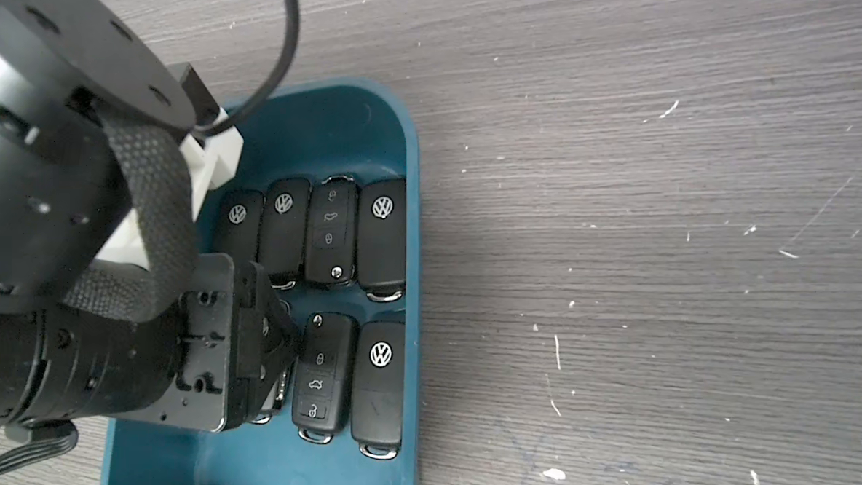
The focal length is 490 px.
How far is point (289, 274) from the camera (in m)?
0.301
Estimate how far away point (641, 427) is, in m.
0.233
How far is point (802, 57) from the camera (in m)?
0.246
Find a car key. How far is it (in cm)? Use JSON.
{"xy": [382, 198], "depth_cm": 28.4}
